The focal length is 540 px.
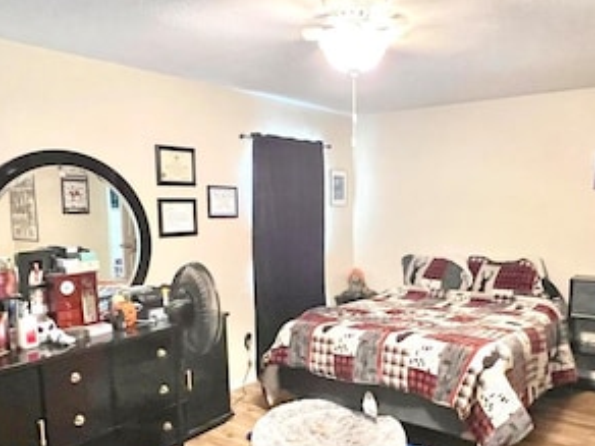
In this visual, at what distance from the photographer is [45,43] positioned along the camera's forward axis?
3039 mm

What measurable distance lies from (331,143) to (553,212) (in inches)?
80.9

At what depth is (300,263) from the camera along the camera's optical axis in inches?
183

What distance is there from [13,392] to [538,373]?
2.91 m

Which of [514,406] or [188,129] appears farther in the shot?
[188,129]

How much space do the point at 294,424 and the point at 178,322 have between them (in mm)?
901

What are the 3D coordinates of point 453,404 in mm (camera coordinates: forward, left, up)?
(2724, -837, -975)

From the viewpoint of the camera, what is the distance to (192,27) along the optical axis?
2.69 m

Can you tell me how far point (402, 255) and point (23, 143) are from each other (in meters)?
3.32

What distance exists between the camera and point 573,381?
3.59 m

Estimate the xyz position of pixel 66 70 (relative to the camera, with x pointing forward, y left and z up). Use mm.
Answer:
(3210, 1269, 825)

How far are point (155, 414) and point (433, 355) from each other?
1.61 metres

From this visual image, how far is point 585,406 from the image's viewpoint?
11.4ft

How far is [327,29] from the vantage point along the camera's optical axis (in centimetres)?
219

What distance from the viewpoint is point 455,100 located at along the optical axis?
15.1 feet

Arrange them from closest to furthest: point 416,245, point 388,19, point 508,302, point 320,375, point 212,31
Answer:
point 388,19
point 212,31
point 320,375
point 508,302
point 416,245

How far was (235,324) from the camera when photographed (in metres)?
4.11

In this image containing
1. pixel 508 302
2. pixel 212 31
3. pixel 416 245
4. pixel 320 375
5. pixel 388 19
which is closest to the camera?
pixel 388 19

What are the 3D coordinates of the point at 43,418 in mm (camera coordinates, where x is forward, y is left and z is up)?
(2524, 1174, -928)

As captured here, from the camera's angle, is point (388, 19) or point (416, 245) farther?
point (416, 245)

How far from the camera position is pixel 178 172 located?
375cm

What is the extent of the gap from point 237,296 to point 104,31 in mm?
2058
